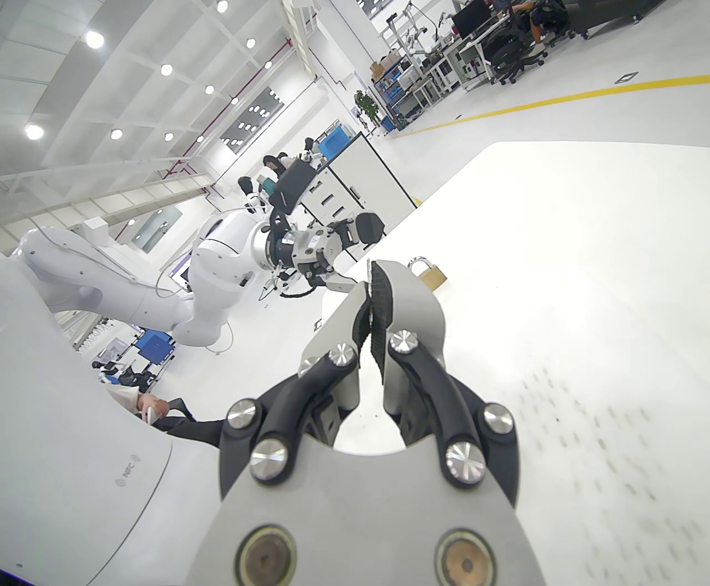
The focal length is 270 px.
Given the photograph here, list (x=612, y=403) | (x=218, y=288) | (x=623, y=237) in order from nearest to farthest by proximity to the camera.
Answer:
(x=612, y=403)
(x=623, y=237)
(x=218, y=288)

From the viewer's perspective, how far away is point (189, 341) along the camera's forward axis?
0.548 meters

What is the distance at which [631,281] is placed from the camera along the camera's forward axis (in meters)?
0.228

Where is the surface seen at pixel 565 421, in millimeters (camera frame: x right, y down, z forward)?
(157, 108, 195)

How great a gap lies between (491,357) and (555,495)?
128 mm

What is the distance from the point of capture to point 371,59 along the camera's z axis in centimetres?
544.1

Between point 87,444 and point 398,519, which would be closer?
point 398,519

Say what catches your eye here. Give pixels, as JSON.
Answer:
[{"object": "key", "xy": [368, 266]}]

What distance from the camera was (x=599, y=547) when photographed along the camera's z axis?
0.134 metres

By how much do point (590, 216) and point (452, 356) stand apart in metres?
0.234

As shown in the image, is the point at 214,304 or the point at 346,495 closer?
the point at 346,495

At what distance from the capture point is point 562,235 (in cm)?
31.9

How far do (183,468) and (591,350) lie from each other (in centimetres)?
51.0

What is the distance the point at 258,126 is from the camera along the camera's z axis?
6.299 m

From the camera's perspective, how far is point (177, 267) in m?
6.120

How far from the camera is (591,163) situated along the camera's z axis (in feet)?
1.192

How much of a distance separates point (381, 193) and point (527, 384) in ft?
6.756

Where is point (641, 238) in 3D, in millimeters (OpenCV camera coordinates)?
(276, -41, 246)
